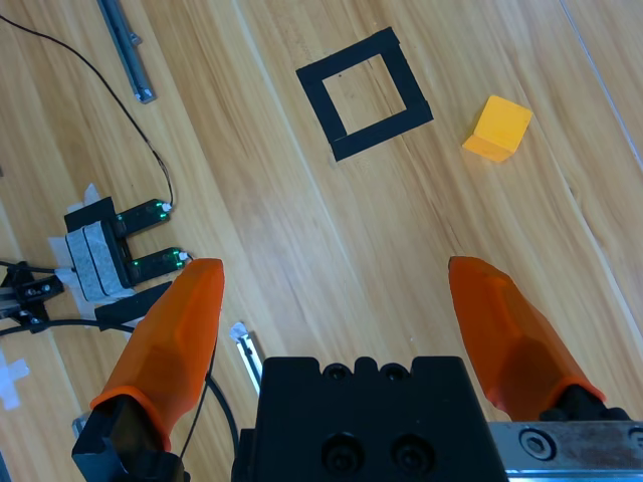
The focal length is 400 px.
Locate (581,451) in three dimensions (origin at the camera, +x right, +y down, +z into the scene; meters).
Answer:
(0.049, 0.038, 0.073)

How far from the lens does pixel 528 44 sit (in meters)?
0.372

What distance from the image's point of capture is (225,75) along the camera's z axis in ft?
1.306

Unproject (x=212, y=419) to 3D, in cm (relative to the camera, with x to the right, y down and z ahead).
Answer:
(-10.9, 16.9, 39.1)

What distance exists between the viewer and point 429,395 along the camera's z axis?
7.5 cm

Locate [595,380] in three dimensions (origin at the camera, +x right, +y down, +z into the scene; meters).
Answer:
(0.254, 0.121, 0.361)

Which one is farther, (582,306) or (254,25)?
(254,25)

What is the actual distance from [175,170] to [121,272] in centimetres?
11.5

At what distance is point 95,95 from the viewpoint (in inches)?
16.12

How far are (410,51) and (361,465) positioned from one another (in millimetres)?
400

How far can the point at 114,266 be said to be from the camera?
15.05 inches

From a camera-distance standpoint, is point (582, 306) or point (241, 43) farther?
point (241, 43)

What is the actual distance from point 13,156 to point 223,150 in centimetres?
23.1

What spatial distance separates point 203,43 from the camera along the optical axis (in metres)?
0.401

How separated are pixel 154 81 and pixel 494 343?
0.419 metres

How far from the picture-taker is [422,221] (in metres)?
0.378

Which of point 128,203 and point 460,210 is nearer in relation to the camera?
point 460,210

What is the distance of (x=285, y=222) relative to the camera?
389mm

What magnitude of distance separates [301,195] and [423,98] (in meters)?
0.150

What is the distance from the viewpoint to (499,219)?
1.218 ft

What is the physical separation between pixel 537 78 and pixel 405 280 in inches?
9.03
